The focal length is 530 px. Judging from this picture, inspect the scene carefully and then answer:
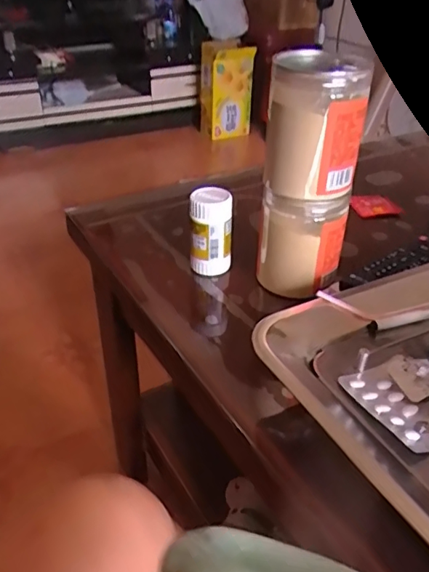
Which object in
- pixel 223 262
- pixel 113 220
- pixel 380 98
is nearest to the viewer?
pixel 223 262

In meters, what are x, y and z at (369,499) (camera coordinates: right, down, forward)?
(0.115, 0.159, 0.390)

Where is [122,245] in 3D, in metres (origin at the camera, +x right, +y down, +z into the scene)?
(-0.113, -0.050, 0.653)

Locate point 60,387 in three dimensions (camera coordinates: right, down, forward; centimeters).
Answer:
(-36.3, 23.9, 124.0)

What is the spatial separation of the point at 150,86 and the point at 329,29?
786 mm

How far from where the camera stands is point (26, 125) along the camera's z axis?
213.6 centimetres

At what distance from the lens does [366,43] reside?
218.6 cm

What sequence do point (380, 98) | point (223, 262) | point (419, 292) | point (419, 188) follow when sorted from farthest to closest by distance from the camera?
point (380, 98) → point (419, 188) → point (223, 262) → point (419, 292)

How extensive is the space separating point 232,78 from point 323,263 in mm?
1967

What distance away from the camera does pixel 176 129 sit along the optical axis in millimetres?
2459

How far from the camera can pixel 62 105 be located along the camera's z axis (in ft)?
7.472

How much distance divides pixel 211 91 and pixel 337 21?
57.6 centimetres

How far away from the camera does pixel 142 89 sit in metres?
2.491

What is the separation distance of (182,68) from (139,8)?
0.306m

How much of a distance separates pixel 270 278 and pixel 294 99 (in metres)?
0.184

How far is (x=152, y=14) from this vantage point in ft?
7.958

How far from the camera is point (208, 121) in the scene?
249.9 cm

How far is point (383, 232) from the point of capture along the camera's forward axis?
68.3 centimetres

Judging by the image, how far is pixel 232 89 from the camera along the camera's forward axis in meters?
2.326

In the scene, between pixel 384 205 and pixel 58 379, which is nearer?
pixel 384 205

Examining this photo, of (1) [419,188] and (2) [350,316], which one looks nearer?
(2) [350,316]

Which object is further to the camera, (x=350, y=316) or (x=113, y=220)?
(x=113, y=220)

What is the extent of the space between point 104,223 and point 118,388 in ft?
1.095
